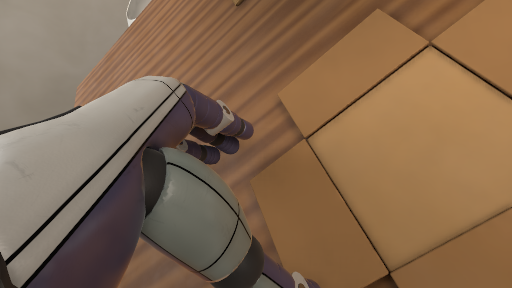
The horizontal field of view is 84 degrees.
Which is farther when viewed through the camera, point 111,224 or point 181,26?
point 181,26

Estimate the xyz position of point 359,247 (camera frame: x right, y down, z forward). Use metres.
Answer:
(0.057, 0.057, 0.156)

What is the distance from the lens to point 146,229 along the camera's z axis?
7.9 cm

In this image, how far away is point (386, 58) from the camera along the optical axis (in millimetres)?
192

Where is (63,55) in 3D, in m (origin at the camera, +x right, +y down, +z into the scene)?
(-1.229, -0.565, 1.806)

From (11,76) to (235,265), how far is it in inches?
92.31

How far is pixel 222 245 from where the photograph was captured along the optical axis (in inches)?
3.47

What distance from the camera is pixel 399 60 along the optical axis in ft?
0.610

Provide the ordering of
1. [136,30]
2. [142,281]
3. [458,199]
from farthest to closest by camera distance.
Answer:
[136,30] → [142,281] → [458,199]

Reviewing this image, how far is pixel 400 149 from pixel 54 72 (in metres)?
2.256

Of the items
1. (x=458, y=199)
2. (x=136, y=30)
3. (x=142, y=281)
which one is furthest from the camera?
(x=136, y=30)

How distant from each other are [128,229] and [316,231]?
0.132 m

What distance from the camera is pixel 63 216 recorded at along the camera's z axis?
5.3 cm

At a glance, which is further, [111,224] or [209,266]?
[209,266]

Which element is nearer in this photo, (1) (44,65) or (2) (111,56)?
(2) (111,56)

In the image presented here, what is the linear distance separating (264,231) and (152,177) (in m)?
0.140

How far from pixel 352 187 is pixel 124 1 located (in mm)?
1963

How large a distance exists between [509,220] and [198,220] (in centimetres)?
13.5

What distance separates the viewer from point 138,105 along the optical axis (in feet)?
0.296

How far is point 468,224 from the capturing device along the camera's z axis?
134mm

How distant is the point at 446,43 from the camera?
17.2 cm

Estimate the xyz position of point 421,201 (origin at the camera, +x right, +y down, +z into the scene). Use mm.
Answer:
(87, 30, 149)

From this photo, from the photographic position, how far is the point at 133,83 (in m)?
0.109
